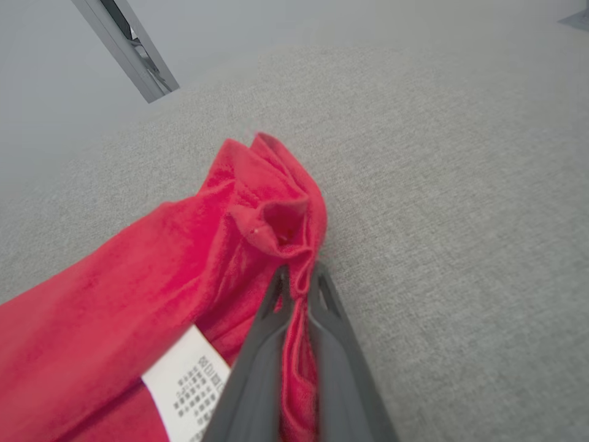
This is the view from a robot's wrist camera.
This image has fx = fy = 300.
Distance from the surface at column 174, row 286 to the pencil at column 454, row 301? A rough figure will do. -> Not in the image
Find the white care label and give the pixel. -> column 189, row 381
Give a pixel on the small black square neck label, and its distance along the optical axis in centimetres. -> Not found
